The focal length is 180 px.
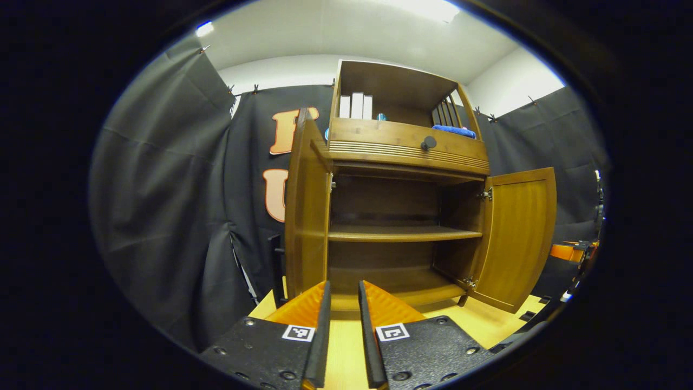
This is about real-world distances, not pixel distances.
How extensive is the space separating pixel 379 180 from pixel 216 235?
0.895 metres

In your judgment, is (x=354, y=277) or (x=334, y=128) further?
(x=354, y=277)

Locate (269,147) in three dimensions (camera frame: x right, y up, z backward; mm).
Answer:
(-421, 326, -866)

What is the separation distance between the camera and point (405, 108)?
86.3 cm

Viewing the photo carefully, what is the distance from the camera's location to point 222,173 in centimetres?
78.3

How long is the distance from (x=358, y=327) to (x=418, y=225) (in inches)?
22.44

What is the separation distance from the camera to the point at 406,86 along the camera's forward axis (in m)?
0.669

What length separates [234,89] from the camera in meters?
0.841

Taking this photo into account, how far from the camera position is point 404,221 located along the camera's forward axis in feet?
2.604

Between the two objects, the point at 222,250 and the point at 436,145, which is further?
the point at 222,250

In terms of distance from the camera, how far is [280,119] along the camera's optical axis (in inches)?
34.40

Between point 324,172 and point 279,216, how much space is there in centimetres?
63.5

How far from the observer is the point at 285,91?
35.33 inches

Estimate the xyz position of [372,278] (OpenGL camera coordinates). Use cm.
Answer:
(12.4, -41.6, -70.8)

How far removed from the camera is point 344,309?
17.56 inches

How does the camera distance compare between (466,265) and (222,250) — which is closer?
(466,265)

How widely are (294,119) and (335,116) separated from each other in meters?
0.508

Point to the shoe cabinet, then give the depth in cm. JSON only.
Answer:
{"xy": [403, 162], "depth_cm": 45.0}
